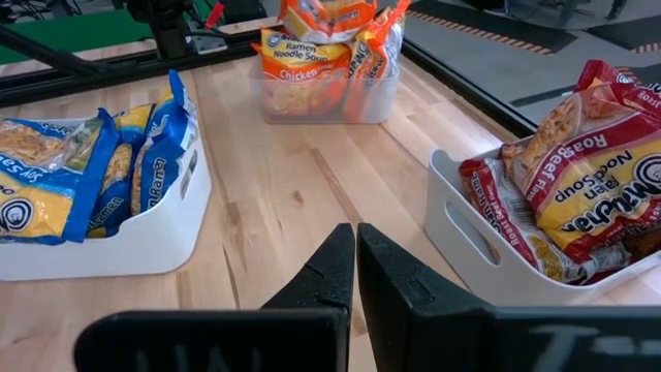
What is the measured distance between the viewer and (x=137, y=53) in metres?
0.597

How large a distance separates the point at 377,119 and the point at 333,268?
15.13 inches

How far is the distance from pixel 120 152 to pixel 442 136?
1.122 feet

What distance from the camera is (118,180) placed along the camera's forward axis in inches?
9.91

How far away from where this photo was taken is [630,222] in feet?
0.749

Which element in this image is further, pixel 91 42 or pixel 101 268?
pixel 91 42

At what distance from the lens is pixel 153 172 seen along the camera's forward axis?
23.8 centimetres

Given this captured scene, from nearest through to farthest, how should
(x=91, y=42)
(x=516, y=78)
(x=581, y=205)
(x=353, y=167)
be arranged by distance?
(x=581, y=205), (x=353, y=167), (x=91, y=42), (x=516, y=78)

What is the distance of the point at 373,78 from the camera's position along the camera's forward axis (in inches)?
15.63

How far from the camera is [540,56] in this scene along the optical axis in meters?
2.397

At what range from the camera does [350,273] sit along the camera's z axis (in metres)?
0.073

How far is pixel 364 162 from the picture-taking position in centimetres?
38.8

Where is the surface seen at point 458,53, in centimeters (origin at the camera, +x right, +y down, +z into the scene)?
(95.9, -97.1, 249.0)

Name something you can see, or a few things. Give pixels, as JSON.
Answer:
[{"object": "clear tray", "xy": [328, 102]}]

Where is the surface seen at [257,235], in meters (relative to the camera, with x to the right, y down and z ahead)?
(-0.066, 0.047, 0.320)

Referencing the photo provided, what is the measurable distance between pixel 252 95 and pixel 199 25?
22.1 cm

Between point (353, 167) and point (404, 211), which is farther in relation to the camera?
point (353, 167)

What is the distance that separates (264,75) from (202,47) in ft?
0.866
